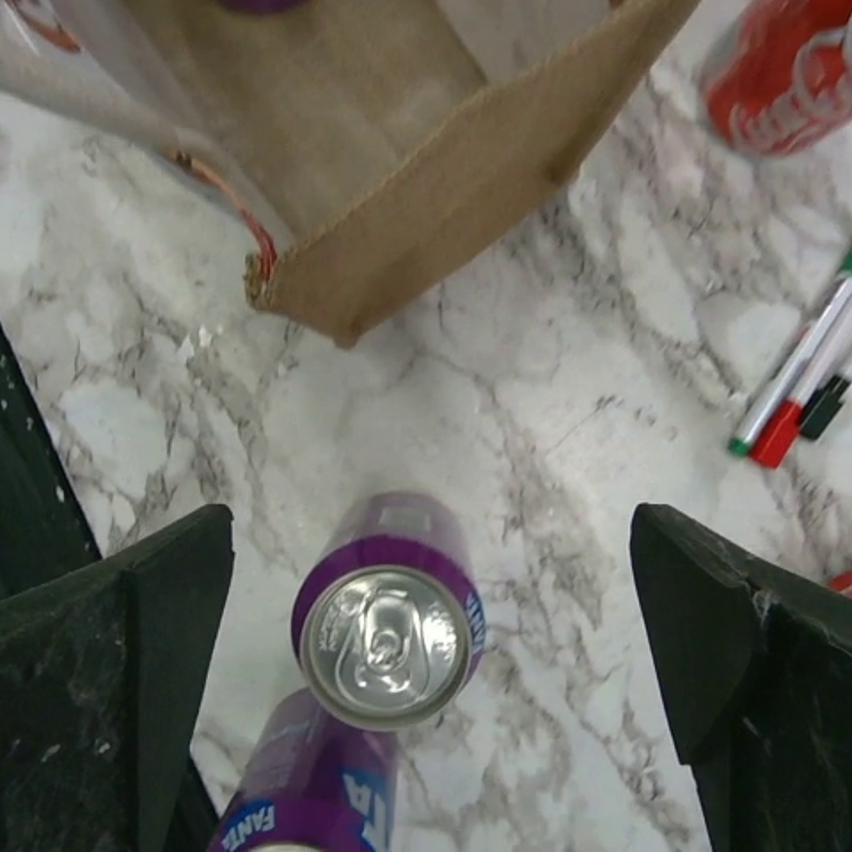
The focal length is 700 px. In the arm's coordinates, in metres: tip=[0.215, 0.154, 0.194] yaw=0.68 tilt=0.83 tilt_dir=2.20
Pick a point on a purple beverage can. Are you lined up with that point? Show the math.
Purple beverage can: pixel (316, 785)
Going straight down, the gripper lands at: (423, 447)
Error right in the picture ~ -0.040 m
Error up in the picture ~ -0.113 m
Picture right, in the arm's axes = (cos(yaw), sin(yaw)) = (cos(0.68), sin(0.68)) = (0.778, 0.629)
Picture up, in the arm's axes = (-sin(yaw), cos(yaw)) = (-0.629, 0.778)
Move = error right * picture right + error up * picture up = -0.040 * (0.778, 0.629) + (-0.113) * (-0.629, 0.778) = (0.040, -0.113) m
Target = tip + move = (0.215, 0.154) + (0.040, -0.113) = (0.255, 0.041) m
Distance to move = sqrt(0.040**2 + (-0.113)**2) = 0.120 m
Lined up (within 0.02 m)? 0.120 >= 0.02, so no
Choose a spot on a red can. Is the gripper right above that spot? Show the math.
Red can: pixel (799, 66)
Going straight down, the gripper lands at: (423, 447)
Error right in the picture ~ 0.134 m
Error up in the picture ~ 0.141 m
Picture right, in the arm's axes = (cos(yaw), sin(yaw)) = (cos(0.68), sin(0.68)) = (0.778, 0.629)
Picture up, in the arm's axes = (-sin(yaw), cos(yaw)) = (-0.629, 0.778)
Move = error right * picture right + error up * picture up = 0.134 * (0.778, 0.629) + 0.141 * (-0.629, 0.778) = (0.016, 0.194) m
Target = tip + move = (0.215, 0.154) + (0.016, 0.194) = (0.231, 0.348) m
Distance to move = sqrt(0.016**2 + 0.194**2) = 0.195 m
Lined up (within 0.02 m)? 0.195 >= 0.02, so no
